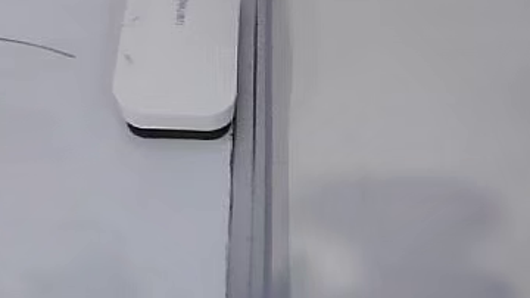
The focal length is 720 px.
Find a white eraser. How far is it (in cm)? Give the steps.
Location: (177, 50)
Edges: (120, 42), (236, 47)
Size in the image = √((236 - 120)² + (47 - 42)²) = 116 px
Actual size ≈ 6.0 cm
Distance = focal length × actual size / size in the image = 720 × 6.0 / 116 = 37.2 cm
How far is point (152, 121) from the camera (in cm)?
36.1
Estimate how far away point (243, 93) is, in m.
0.41
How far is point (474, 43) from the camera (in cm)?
45.1
